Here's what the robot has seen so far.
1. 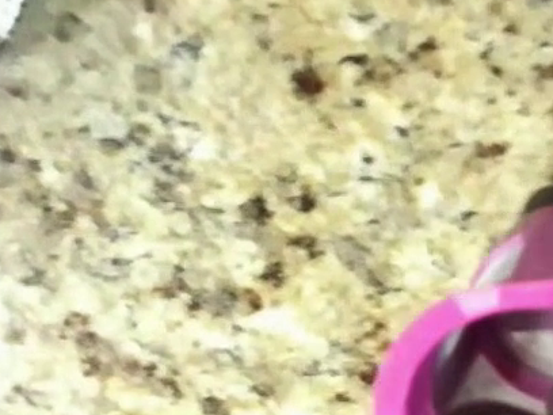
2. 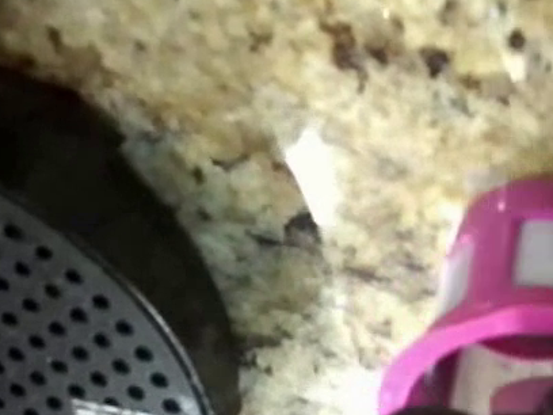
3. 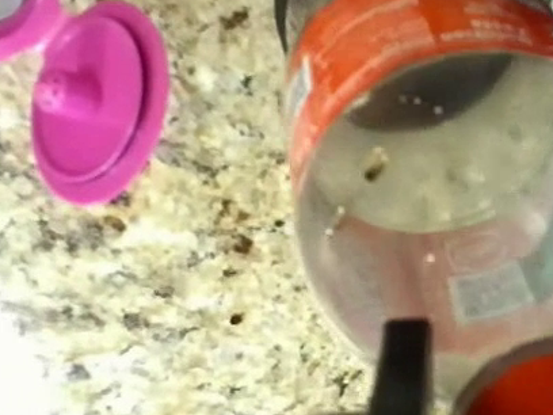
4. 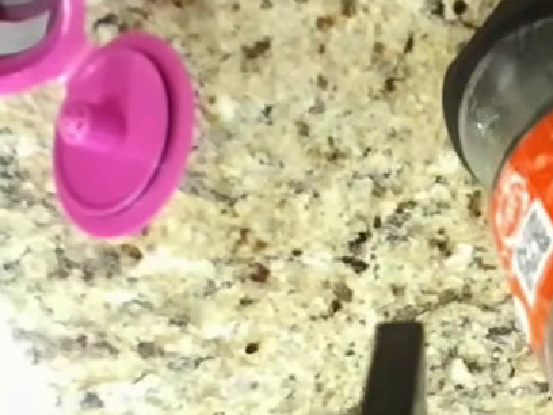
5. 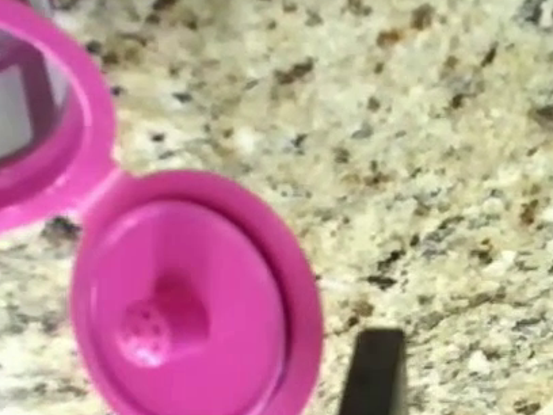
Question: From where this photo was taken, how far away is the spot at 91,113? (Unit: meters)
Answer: 0.176m

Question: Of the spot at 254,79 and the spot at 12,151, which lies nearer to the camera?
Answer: the spot at 12,151

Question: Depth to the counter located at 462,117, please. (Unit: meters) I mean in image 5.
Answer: 0.260m

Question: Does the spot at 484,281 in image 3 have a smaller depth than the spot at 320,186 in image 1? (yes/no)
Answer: yes

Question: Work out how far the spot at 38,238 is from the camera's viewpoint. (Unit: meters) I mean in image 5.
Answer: 0.266m

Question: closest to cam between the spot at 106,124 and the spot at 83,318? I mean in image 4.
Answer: the spot at 106,124

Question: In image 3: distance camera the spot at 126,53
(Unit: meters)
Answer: 0.263m

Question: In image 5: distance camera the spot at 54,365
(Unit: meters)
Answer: 0.304m

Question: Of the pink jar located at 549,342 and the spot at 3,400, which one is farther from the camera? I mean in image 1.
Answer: the spot at 3,400

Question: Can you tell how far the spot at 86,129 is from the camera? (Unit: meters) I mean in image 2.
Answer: 0.205m

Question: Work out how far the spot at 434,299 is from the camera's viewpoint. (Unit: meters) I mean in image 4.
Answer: 0.379m

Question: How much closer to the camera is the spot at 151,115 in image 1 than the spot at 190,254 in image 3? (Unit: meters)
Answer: 0.086m

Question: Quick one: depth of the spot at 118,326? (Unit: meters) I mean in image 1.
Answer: 0.327m

